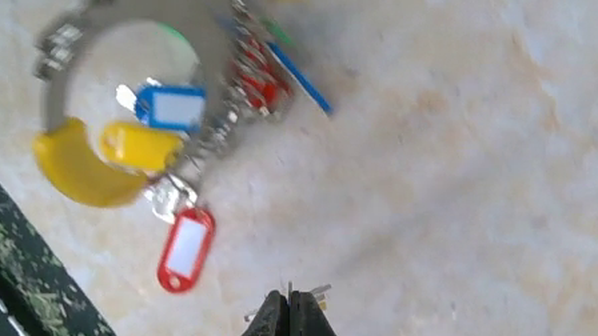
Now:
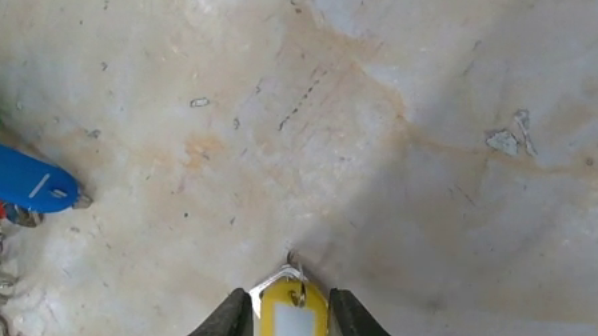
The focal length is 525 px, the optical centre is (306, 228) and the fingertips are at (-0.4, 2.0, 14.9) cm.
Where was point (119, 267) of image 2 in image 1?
[330, 164]
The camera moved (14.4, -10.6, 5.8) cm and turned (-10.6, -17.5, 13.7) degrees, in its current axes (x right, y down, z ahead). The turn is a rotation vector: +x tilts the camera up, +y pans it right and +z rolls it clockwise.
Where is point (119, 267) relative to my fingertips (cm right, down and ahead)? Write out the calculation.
Match in image 1: (330, 164)
Lens distortion: small
Corrected for the turn = (330, 164) rotated by (10.6, 17.5, -13.7) degrees = (471, 30)
Parallax in x = 471 - 119 = 352 px
Pixels from centre = 471 - 306 = 165 px
Depth = (focal length * move right - pixels from centre * move ahead) / parallax = (525 * 14.4 - 165 * 5.8) / 352 = (7560 - 957) / 352 = 6603 / 352 = 18.8 cm
Right of the camera = (x - centre x) * depth / focal length = (119 - 306) * 18.8 / 525 = -6.7 cm
Down from the camera = (y - centre y) * depth / focal length = (267 - 228) * 18.8 / 525 = 1.4 cm
Offset = (right, down, depth) - fingertips = (-6.7, 1.4, 18.8) - (-0.4, 2.0, 14.9) = (-6.3, -0.6, 3.9) cm
Would closing now pinch that exact spot? no
